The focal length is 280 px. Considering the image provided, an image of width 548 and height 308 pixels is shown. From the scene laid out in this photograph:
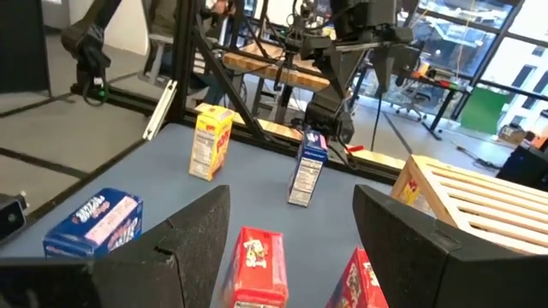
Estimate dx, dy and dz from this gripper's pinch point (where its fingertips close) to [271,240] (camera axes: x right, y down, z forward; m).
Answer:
(-0.010, 0.065, 0.153)

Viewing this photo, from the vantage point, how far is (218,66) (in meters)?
0.63

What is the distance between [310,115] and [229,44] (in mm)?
1346

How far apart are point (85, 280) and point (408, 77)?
434.4 centimetres

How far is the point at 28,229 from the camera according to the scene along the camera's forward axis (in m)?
0.34

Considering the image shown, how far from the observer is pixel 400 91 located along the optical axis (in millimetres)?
4586

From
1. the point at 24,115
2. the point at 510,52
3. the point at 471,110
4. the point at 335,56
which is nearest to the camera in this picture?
the point at 335,56

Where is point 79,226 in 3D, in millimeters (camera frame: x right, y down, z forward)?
(-154, 60, 222)

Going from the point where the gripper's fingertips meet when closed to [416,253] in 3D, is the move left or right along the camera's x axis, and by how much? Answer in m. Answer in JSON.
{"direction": "right", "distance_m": 0.025}

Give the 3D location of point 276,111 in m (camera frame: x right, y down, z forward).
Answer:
(0.056, -0.411, 2.859)

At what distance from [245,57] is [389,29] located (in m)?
1.30

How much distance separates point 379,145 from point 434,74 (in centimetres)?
160.3

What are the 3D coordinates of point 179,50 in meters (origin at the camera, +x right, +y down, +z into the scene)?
(-0.206, -0.227, 0.620)

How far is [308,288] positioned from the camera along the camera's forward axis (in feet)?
1.22

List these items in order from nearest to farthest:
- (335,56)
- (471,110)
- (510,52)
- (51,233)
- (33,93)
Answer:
(51,233), (335,56), (33,93), (510,52), (471,110)

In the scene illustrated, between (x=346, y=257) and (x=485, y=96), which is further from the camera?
(x=485, y=96)

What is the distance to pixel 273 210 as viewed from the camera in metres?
0.50

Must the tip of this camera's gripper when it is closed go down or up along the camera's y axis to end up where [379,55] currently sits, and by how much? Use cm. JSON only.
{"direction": "up", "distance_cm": 18.1}

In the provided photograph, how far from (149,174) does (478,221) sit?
1.599 feet

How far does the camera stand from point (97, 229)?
8.85 inches

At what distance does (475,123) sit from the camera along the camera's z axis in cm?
473.2

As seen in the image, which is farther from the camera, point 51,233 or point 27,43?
point 27,43

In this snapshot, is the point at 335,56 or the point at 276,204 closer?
the point at 335,56

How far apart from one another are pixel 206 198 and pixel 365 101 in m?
5.04

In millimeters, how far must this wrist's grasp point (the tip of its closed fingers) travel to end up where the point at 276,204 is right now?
413

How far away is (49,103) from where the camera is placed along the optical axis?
2.33 metres

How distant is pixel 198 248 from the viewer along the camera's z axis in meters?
0.07
